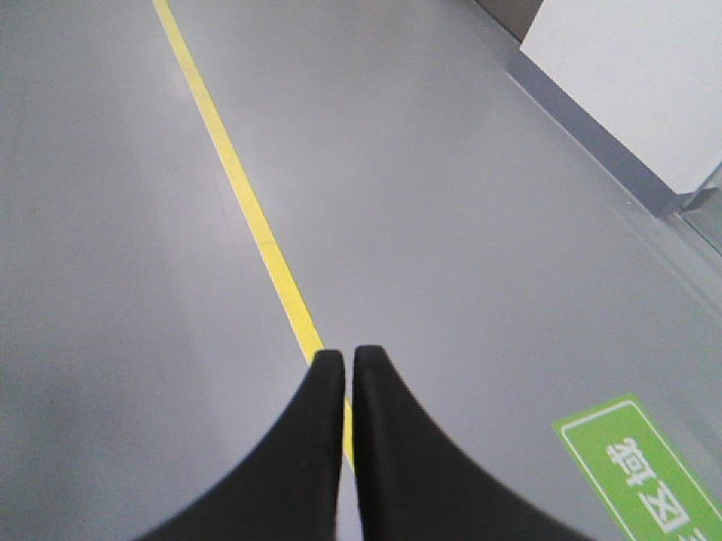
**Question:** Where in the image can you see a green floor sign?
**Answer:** (643, 475)

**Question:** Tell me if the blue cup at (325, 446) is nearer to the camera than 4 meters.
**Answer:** Not in view.

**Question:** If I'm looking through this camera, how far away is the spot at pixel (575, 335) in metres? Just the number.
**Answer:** 1.54

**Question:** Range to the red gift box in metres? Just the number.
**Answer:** Can't see any red gift box.

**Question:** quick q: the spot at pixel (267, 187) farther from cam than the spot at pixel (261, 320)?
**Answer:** Yes.

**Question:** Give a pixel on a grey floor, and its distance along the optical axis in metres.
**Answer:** (474, 249), 1.68 meters

